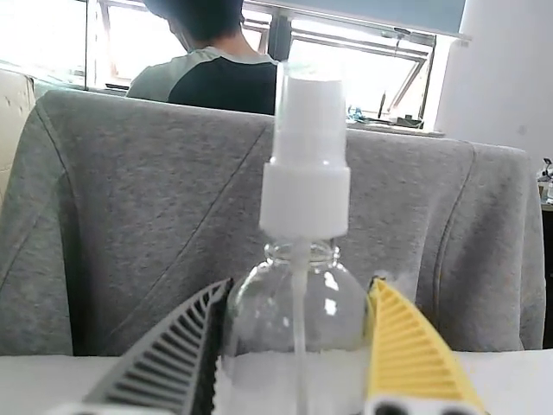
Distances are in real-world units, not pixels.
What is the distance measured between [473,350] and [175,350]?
0.40 m

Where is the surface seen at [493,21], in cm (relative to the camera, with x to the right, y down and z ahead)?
(145.4, -125.9, 262.5)

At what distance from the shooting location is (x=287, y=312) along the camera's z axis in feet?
0.33

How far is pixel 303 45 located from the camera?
279.0 centimetres

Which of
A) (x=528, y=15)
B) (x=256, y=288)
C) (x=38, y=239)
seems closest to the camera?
(x=256, y=288)

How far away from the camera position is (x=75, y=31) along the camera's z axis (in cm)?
188.9

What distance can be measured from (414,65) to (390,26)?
1.145 ft

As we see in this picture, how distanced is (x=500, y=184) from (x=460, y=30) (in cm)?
275.2

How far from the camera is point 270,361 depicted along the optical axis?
0.10m

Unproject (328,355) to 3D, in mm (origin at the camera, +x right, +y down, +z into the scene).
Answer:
(13, 38, 100)

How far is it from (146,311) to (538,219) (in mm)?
407

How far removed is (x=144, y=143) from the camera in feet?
1.04

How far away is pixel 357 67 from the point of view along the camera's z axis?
9.333ft

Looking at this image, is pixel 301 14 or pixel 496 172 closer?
pixel 496 172

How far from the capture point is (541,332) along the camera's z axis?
1.394ft

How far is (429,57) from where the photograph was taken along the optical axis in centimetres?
281.8

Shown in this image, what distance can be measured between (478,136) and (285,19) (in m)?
1.58

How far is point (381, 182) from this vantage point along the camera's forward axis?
34.2 cm

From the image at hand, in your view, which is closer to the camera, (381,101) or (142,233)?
(142,233)

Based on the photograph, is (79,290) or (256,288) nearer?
(256,288)

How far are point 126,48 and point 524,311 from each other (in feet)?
7.96

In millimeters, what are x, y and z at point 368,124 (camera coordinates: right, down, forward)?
(677, -622, 2910)

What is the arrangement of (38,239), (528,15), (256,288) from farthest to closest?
1. (528,15)
2. (38,239)
3. (256,288)
